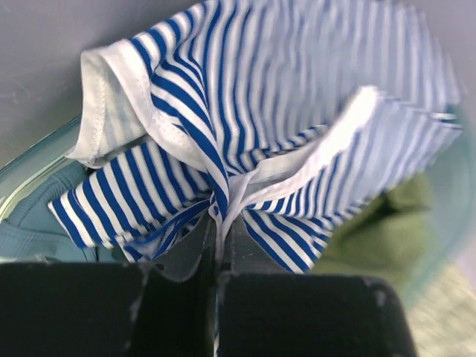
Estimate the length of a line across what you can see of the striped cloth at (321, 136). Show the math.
Physical size ≈ 23.4 cm
Opposite edges: (79, 136), (456, 136)
Size in the image = 456 - 79 = 377 px
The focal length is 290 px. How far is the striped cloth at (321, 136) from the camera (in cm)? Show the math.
Distance from the camera = focal length × physical size / size in the image = 290 × 23.4 / 377 = 18.0 cm
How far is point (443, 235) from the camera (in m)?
0.245
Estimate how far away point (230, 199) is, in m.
0.146
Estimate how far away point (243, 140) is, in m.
0.173
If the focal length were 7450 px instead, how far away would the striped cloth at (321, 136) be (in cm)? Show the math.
Distance from the camera = focal length × physical size / size in the image = 7450 × 23.4 / 377 = 462.4 cm
